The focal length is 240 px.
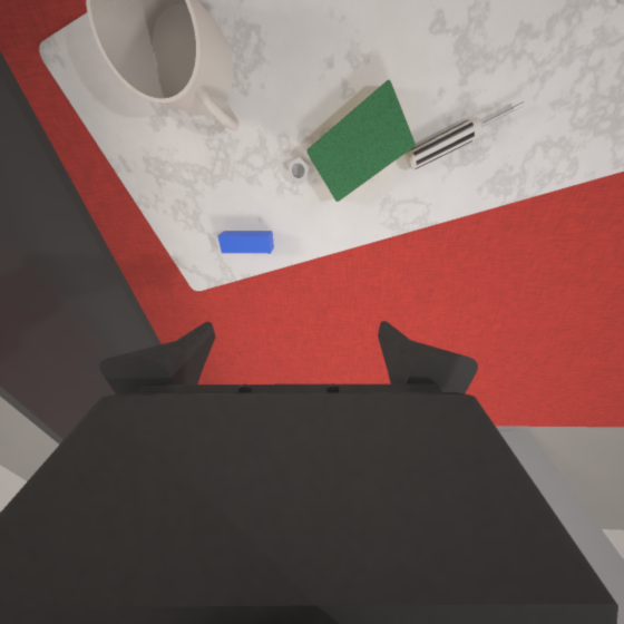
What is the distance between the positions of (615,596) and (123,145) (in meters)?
2.831

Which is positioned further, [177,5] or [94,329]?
[94,329]

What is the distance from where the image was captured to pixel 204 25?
20.5 centimetres

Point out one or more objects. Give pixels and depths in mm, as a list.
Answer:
- block (246, 242): 348 mm
- sponge (362, 143): 275 mm
- screwdriver (450, 139): 274 mm
- mug (167, 54): 261 mm
- nut (291, 169): 306 mm

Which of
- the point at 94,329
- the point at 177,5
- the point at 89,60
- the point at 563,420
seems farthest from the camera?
the point at 563,420

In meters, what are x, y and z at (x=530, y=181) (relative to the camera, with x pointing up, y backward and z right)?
(0.170, -0.310, 0.284)

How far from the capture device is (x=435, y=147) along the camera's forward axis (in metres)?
0.279

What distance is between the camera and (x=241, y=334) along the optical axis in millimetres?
485

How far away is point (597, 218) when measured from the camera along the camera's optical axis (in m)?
0.332

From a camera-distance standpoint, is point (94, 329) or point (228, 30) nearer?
point (228, 30)

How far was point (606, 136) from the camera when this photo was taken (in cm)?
28.1

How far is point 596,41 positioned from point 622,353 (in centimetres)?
51.5

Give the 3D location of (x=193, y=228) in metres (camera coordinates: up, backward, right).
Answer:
(0.128, -0.369, -0.183)

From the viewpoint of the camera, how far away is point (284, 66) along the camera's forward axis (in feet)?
0.866

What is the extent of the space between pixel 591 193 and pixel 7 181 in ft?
2.693

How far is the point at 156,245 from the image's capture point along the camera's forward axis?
390mm

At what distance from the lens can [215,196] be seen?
34.2 cm

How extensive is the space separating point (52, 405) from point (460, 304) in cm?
71.5
